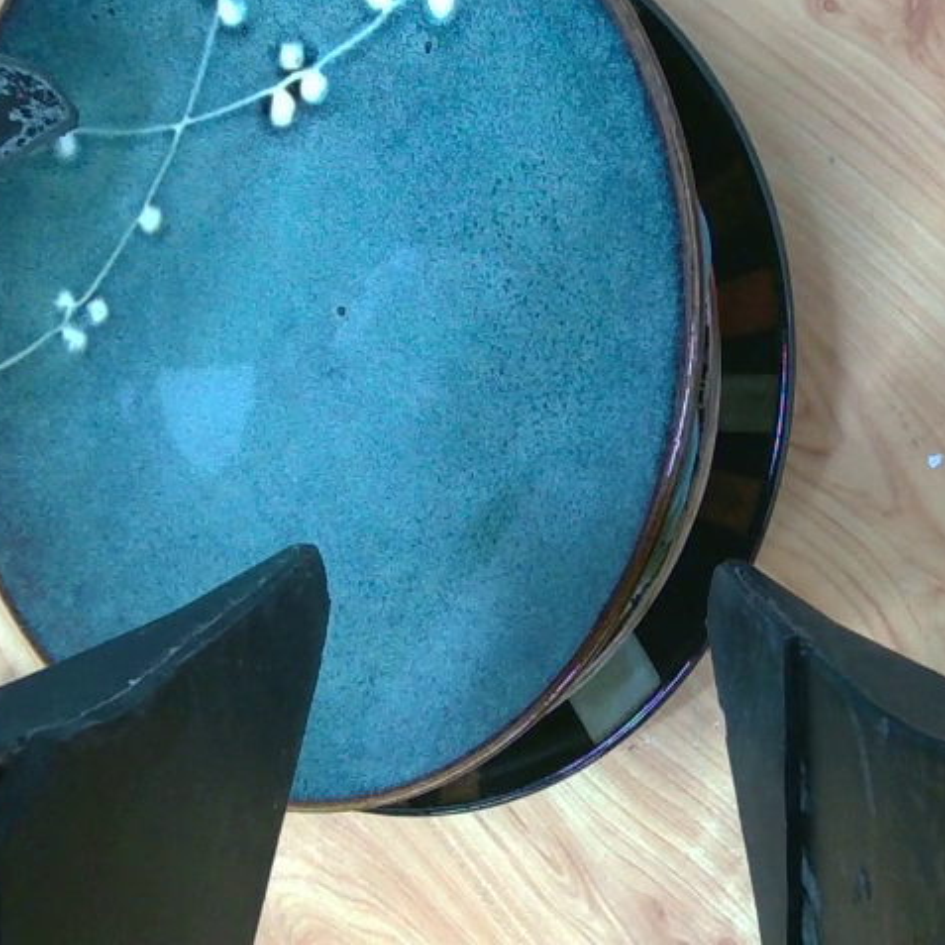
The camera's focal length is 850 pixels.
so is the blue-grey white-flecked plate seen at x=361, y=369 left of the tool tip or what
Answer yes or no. Yes.
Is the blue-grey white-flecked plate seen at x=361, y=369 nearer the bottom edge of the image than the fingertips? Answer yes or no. No.
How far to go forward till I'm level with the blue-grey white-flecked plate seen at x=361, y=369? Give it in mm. 58 mm.
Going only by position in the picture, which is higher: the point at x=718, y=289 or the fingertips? The point at x=718, y=289.
